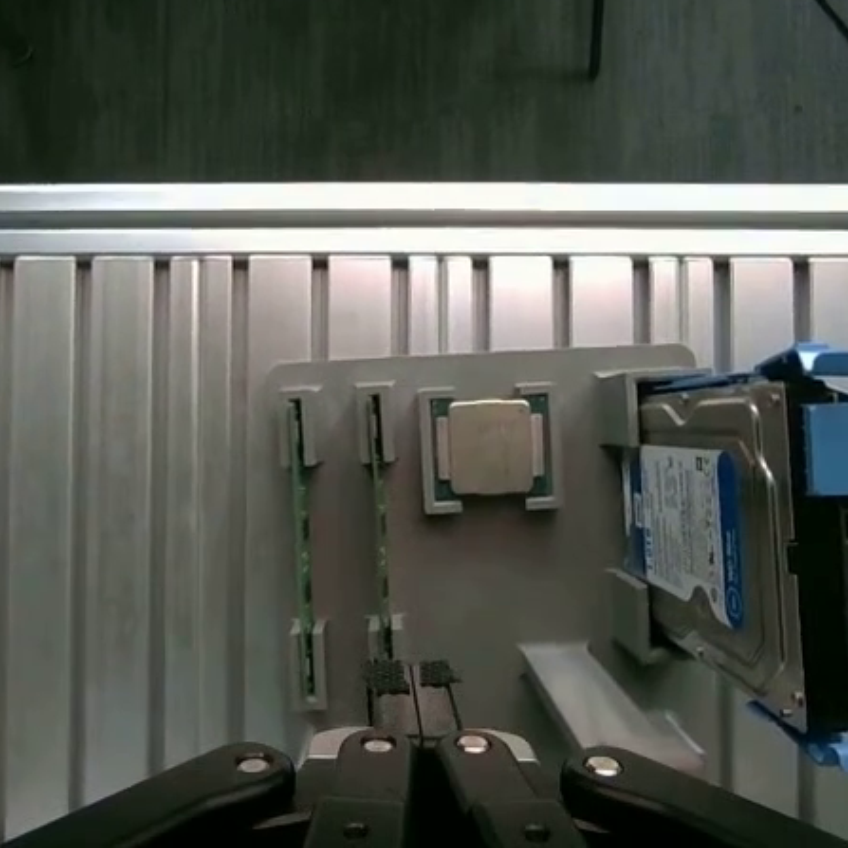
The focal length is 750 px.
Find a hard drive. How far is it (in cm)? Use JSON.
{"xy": [746, 479], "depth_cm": 23.5}
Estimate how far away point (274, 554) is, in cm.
36.3
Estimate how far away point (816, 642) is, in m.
0.211
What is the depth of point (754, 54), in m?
1.245
